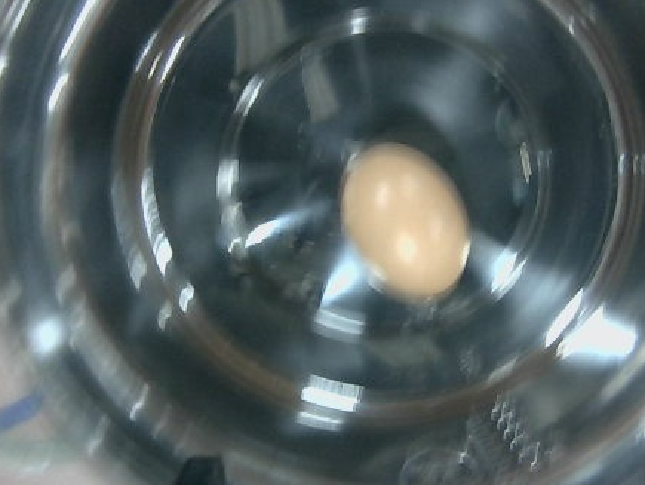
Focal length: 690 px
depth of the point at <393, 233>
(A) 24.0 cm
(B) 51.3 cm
(A) 24.0 cm
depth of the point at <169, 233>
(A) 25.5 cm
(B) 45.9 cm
(A) 25.5 cm
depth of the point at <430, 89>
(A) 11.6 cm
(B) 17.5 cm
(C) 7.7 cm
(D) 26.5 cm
(D) 26.5 cm
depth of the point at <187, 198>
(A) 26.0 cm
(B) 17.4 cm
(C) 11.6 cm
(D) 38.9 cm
(A) 26.0 cm
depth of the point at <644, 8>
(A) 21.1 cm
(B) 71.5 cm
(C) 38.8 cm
(A) 21.1 cm
